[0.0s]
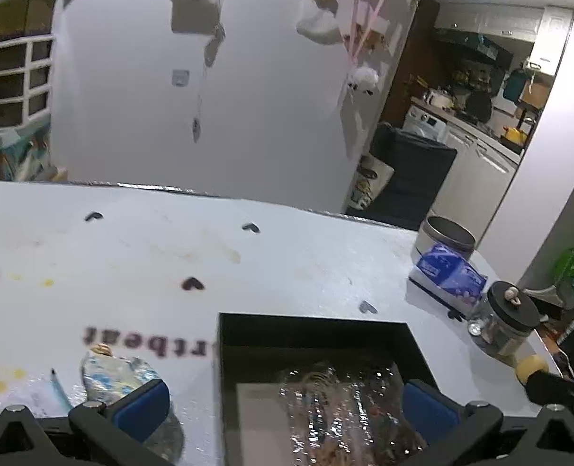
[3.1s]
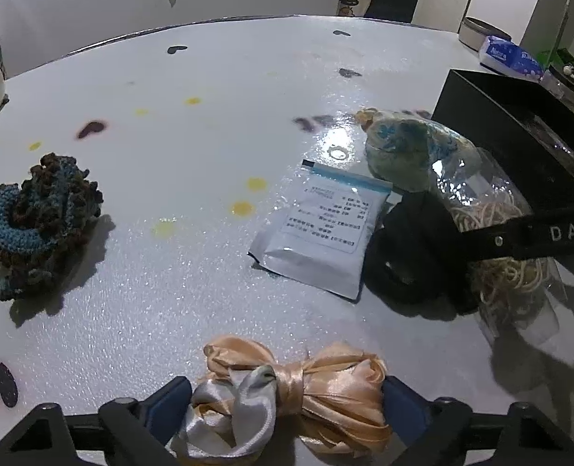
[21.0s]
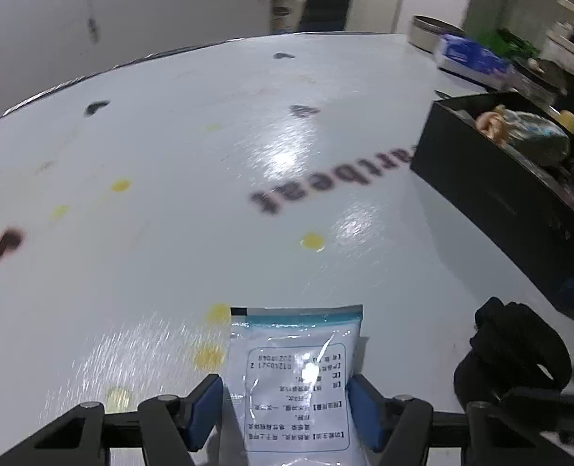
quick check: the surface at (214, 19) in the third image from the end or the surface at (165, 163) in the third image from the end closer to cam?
surface at (214, 19) in the third image from the end
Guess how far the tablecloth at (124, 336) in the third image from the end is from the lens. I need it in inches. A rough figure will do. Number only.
13
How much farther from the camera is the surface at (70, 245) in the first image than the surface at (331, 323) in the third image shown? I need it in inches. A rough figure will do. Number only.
11
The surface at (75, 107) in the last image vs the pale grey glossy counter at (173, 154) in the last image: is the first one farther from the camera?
yes
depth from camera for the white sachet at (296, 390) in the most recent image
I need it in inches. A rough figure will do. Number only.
5
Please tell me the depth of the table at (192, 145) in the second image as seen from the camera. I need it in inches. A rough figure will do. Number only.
11
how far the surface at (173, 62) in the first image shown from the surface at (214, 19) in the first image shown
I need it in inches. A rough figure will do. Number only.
8
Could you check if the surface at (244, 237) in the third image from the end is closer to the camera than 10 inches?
no
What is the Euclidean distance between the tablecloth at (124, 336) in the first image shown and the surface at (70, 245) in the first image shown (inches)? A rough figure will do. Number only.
8
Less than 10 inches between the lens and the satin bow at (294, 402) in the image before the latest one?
yes
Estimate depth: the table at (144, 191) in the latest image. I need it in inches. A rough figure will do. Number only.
10
